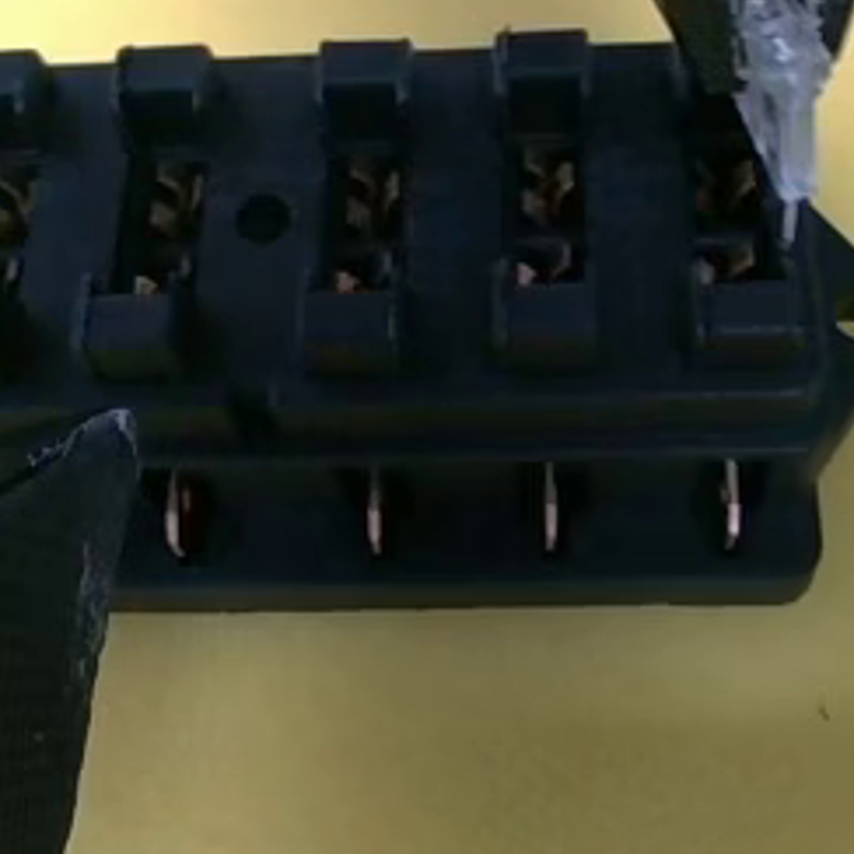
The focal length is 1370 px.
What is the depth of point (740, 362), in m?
0.10
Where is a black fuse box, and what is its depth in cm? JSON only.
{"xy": [460, 330], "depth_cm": 10.7}
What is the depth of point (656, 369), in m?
0.10
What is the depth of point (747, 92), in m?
0.09
